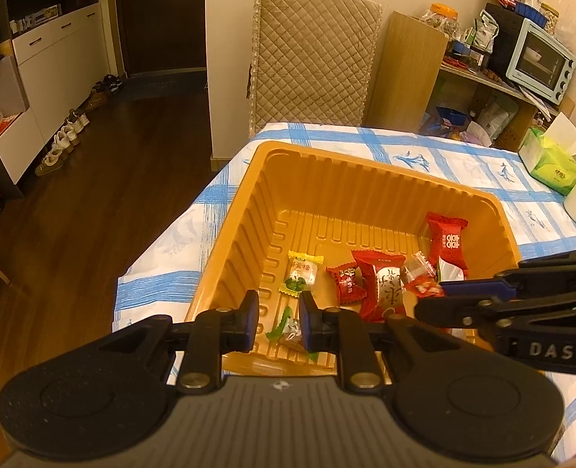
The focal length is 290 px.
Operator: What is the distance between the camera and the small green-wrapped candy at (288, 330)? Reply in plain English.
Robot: The depth is 20.8 cm.
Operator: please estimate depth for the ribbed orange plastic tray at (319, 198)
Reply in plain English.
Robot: It's roughly 29.5 cm from the lens.
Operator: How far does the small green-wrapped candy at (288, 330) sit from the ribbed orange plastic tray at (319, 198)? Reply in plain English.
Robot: approx 14.3 cm
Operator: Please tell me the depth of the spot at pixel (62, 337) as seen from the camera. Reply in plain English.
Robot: Looks like 83.4 cm.
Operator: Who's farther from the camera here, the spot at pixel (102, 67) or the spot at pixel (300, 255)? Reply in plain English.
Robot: The farther one is the spot at pixel (102, 67).
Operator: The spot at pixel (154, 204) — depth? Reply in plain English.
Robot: 129.3 cm, roughly.
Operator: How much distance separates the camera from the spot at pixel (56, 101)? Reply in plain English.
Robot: I'd say 139.4 cm.
